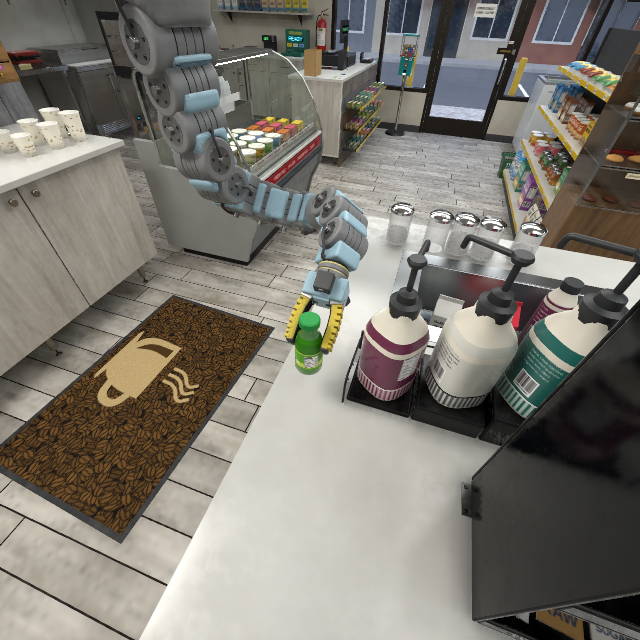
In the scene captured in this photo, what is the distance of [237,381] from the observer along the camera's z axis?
177.9 centimetres

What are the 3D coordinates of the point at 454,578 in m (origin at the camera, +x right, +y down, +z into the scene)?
(0.198, 0.380, 0.474)

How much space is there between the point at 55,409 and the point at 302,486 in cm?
168.9

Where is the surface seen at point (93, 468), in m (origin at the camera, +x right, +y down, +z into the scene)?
(-1.001, 0.656, 1.426)

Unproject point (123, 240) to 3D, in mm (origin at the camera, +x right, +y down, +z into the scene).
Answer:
(-1225, -496, 2013)

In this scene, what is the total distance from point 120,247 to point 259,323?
3.192 ft

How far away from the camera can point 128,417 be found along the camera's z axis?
1604mm

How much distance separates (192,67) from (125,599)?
62.91 inches

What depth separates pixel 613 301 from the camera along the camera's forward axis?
1.400 feet

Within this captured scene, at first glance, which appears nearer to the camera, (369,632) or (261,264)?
(369,632)

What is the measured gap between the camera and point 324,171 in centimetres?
405.4

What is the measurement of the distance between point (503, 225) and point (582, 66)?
3.192 metres

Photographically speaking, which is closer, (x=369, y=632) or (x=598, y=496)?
(x=598, y=496)

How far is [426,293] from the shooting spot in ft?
3.700

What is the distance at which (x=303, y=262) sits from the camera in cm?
261.5

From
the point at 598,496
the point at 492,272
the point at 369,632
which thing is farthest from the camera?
the point at 492,272

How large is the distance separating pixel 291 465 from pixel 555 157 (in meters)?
3.762

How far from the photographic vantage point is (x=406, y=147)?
484.1 cm

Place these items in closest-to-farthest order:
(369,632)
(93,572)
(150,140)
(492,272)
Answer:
1. (369,632)
2. (492,272)
3. (93,572)
4. (150,140)

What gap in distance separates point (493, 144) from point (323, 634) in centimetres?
624.5

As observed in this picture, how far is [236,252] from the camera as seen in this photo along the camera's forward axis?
2.389m

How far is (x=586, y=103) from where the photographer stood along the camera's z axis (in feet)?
9.009
